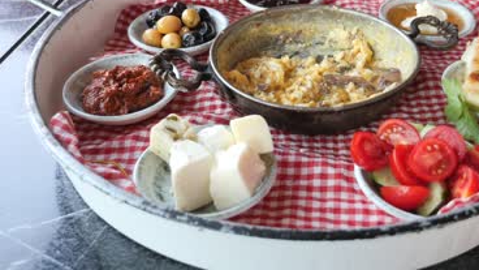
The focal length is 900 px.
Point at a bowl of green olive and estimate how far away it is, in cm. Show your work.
Position in the image: (177, 28)
Opposite edges: (128, 33), (228, 22)
Size in the image = sqrt((228 - 128)**2 + (33 - 22)**2) = 101 px
Actual size ~ 9.4 cm
Depth = focal length * actual size / size in the image = 900 * 9.4 / 101 = 83.8 cm
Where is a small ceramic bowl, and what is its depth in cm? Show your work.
Position in the image: (163, 191)
Opposite edges: (133, 179), (268, 191)
Size in the image = sqrt((268 - 133)**2 + (191 - 179)**2) = 136 px
Actual size ~ 9.7 cm
Depth = focal length * actual size / size in the image = 900 * 9.7 / 136 = 64.2 cm
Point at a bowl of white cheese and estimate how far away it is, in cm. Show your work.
Position in the image: (207, 166)
Opposite edges: (133, 171), (275, 162)
Size in the image = sqrt((275 - 133)**2 + (171 - 162)**2) = 142 px
Actual size ~ 9.9 cm
Depth = focal length * actual size / size in the image = 900 * 9.9 / 142 = 62.7 cm
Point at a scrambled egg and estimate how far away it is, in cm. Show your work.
Position in the image: (315, 76)
Opposite edges: (229, 81), (398, 72)
Size in the image = sqrt((398 - 229)**2 + (81 - 72)**2) = 169 px
Actual size ~ 14.6 cm
Depth = focal length * actual size / size in the image = 900 * 14.6 / 169 = 77.8 cm
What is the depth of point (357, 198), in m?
0.650
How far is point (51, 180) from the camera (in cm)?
67.7
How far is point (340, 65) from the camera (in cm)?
79.8
